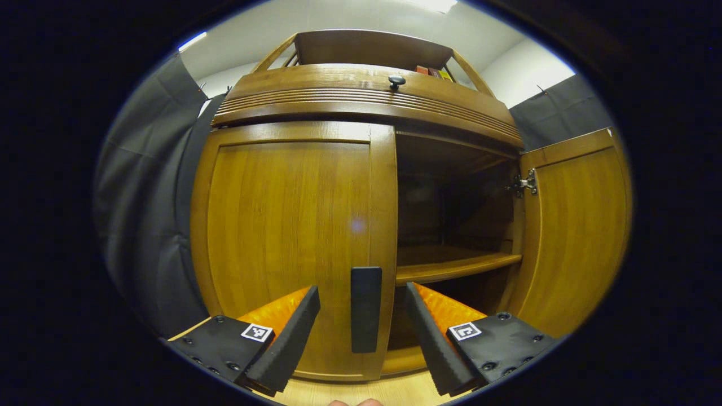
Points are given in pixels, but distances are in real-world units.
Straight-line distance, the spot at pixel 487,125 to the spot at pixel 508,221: 0.224 m.
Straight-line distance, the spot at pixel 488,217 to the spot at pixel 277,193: 0.440 m.
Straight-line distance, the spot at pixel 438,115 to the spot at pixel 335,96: 0.151 m.
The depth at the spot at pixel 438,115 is 0.217 m.
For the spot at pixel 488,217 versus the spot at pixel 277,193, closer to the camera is the spot at pixel 277,193.
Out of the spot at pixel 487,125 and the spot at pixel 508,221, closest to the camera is the spot at pixel 487,125.
